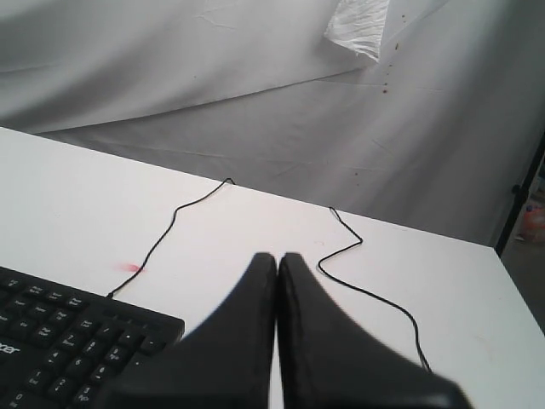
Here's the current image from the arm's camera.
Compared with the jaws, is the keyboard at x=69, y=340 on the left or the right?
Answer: Left
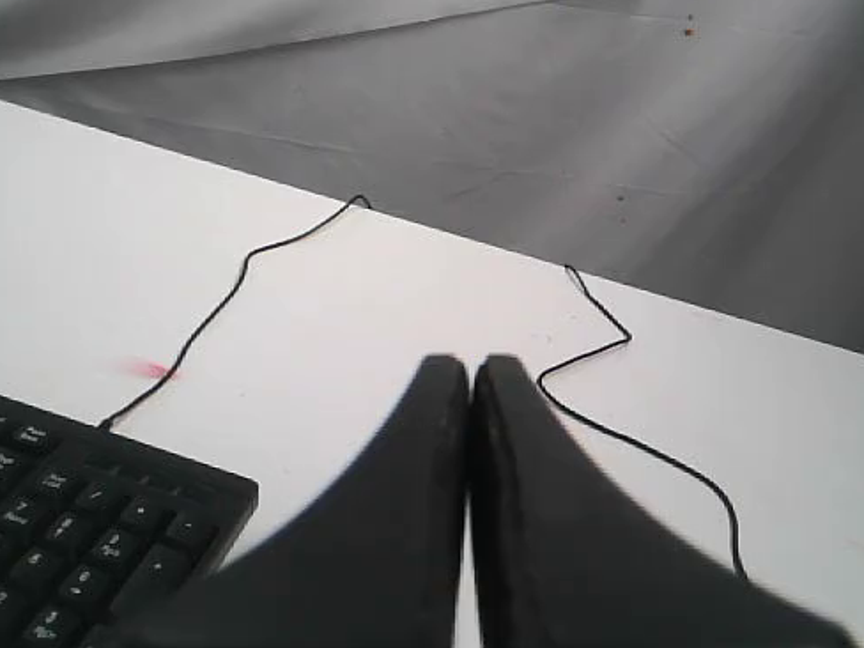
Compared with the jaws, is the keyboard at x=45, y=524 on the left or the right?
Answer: Left
